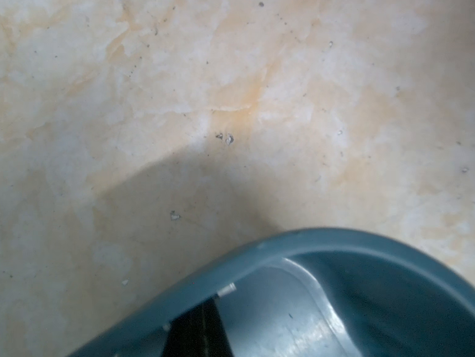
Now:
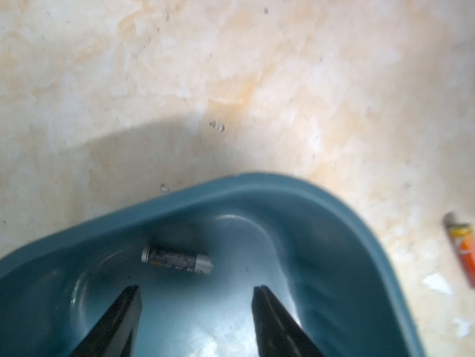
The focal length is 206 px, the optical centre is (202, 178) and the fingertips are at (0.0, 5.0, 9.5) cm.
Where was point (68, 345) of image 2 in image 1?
out of view
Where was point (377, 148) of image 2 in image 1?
[417, 132]
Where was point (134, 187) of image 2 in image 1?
[143, 219]
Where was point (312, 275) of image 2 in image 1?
[372, 314]
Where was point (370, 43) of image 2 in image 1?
[386, 15]
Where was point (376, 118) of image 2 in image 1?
[410, 97]
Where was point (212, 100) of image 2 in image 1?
[215, 110]
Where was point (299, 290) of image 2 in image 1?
[359, 329]
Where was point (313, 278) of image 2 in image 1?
[374, 317]
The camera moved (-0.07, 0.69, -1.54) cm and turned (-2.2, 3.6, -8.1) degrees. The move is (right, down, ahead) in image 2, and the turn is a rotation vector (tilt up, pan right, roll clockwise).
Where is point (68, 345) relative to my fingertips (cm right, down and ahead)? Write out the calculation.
Match in image 1: out of view, so can't triangulate
Depth: about 11.7 cm
Right of the camera: about -7.6 cm
Down from the camera: about 8.9 cm
Offset = (right, down, depth) - fingertips = (-7.6, 8.9, 11.7) - (0.0, 5.0, 9.5) = (-7.6, 3.9, 2.2) cm
If I closed now, would that point be between the fingertips? no
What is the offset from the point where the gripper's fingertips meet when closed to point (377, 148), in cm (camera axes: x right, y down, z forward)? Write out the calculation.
Match in image 1: (417, 132)
Lens distortion: small
Corrected for the turn = (417, 132) rotated by (2.2, -3.6, 8.1) degrees = (397, 155)
Shift in x = 397 - 377 = 20 px
Pixels from centre = 397 - 202 = 195 px
Depth = (focal length * move right - pixels from centre * move ahead) / shift = (206 * (-0.07) - 195 * (-1.54)) / 20 = (-14.42 - (-300.3)) / 20 = 285.88 / 20 = 14.3 cm
Right of the camera = (x - centre x) * depth / focal length = (377 - 202) * 14.3 / 206 = 12.1 cm
Down from the camera = (y - centre y) * depth / focal length = (148 - 178) * 14.3 / 206 = -2.1 cm
Offset = (right, down, depth) - fingertips = (12.1, -2.1, 14.3) - (0.0, 5.0, 9.5) = (12.1, -7.1, 4.8) cm
If I closed now, would that point be between the fingertips? no
